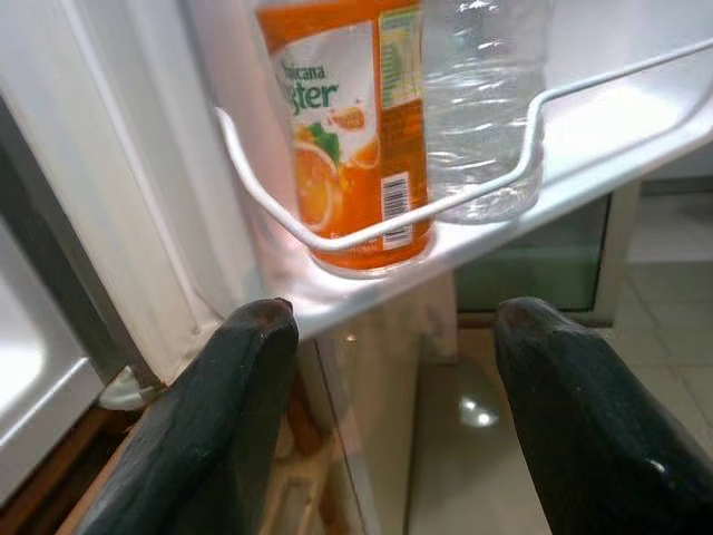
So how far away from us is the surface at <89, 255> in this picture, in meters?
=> ~0.190 meters
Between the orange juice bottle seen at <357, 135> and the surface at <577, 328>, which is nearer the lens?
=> the surface at <577, 328>
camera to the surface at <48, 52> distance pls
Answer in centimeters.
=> ~15.8 centimeters
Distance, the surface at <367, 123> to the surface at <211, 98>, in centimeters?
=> ~6.0 centimeters
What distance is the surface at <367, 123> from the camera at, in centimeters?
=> ~16.4 centimeters
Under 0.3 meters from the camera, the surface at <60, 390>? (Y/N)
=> Y
